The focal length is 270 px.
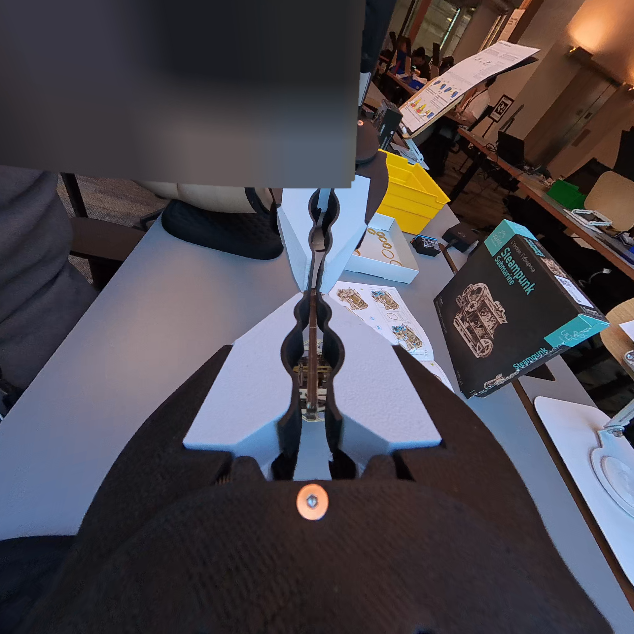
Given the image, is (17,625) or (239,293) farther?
(239,293)

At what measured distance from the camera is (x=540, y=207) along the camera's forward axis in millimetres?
1927

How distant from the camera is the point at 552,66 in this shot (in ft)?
15.820

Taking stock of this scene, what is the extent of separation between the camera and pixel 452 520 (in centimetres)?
4.7

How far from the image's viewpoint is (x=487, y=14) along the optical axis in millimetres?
4767

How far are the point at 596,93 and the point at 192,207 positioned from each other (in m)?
8.103

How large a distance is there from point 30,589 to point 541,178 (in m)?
3.068

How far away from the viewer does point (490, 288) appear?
0.369 metres

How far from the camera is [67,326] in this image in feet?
0.951

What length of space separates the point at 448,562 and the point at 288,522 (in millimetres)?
27

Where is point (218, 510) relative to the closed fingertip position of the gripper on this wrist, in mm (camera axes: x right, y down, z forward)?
(-17, 49, -104)

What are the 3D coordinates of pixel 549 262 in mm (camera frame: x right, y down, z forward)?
(274, -64, 314)

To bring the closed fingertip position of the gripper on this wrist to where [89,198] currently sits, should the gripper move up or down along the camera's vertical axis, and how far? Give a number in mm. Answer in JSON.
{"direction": "up", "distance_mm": 617}

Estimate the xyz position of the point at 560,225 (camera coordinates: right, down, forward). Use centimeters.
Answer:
(166.1, -62.3, 181.4)

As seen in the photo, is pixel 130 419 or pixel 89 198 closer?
pixel 130 419

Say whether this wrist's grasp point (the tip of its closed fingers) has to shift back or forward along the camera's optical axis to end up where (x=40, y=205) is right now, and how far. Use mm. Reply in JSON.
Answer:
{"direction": "forward", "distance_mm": 97}

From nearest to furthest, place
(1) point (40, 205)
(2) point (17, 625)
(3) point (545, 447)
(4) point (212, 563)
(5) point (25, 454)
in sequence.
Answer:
(4) point (212, 563)
(2) point (17, 625)
(5) point (25, 454)
(1) point (40, 205)
(3) point (545, 447)

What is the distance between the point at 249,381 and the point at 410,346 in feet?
1.138

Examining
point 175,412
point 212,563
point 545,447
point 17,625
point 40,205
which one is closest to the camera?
point 212,563

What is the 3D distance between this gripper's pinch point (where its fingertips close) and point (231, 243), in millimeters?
290

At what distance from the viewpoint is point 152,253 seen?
35.5 cm

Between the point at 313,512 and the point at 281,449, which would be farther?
the point at 281,449

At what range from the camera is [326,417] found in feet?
0.270

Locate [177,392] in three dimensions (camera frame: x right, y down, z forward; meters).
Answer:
(-0.041, 0.022, 0.078)

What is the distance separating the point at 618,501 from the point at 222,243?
619 millimetres

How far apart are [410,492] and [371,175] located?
0.657ft

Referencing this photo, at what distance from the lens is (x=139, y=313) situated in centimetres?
29.4
